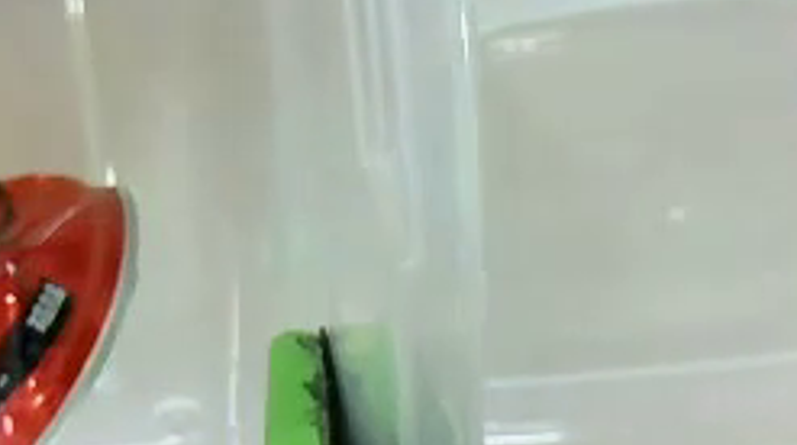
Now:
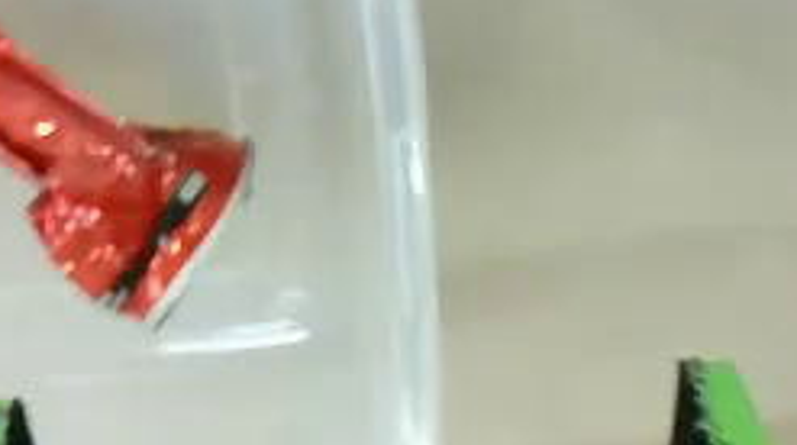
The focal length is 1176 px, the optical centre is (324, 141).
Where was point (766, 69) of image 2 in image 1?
out of view
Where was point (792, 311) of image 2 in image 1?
out of view
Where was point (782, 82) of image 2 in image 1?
out of view
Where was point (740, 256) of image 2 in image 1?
out of view
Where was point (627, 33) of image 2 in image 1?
out of view
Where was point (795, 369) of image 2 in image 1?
out of view
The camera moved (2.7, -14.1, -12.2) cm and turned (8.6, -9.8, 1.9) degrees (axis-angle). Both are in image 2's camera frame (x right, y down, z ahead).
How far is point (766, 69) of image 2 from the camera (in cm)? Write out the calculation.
Same point in image 1: out of view, so can't triangulate
Depth by eye: about 37.3 cm
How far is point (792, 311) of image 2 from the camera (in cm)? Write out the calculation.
Same point in image 1: out of view, so can't triangulate
Depth by eye: about 39.5 cm
